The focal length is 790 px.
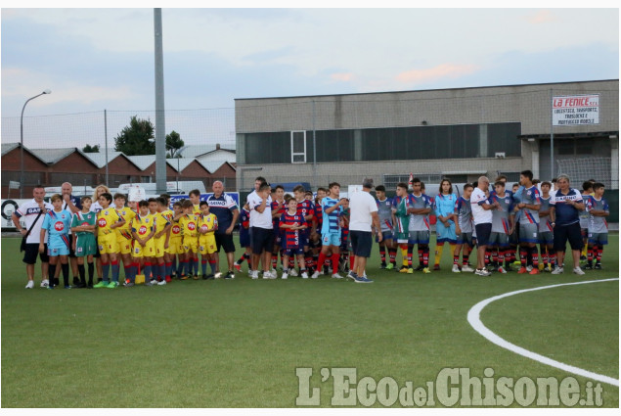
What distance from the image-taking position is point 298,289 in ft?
44.2

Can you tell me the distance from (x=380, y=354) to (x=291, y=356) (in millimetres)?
839

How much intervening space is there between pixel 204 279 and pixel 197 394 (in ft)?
31.8

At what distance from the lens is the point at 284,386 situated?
627 centimetres

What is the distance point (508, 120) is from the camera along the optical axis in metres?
40.7

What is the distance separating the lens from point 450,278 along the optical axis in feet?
49.2

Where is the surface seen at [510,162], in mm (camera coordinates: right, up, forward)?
(10493, 2355, 41438)

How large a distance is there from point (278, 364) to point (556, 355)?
2573 mm

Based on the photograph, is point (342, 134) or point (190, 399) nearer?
point (190, 399)

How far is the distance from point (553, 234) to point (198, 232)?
7031mm

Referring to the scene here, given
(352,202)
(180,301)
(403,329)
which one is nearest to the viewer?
(403,329)

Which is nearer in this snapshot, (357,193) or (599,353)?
(599,353)

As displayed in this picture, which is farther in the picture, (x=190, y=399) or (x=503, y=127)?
(x=503, y=127)

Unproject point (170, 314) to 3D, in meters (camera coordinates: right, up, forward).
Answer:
(-1.85, -1.41, 10.48)

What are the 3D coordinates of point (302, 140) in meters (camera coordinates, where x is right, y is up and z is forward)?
(-0.42, 3.65, 42.78)

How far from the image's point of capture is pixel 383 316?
9.98 metres

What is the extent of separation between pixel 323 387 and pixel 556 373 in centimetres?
196

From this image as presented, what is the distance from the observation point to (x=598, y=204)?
636 inches

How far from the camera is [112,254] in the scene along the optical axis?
47.1ft

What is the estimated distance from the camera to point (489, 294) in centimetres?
1230

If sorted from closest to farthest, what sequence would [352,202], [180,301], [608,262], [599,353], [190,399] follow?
[190,399]
[599,353]
[180,301]
[352,202]
[608,262]

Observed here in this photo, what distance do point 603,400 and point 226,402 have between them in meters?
2.71

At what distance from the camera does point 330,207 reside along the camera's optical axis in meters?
15.5
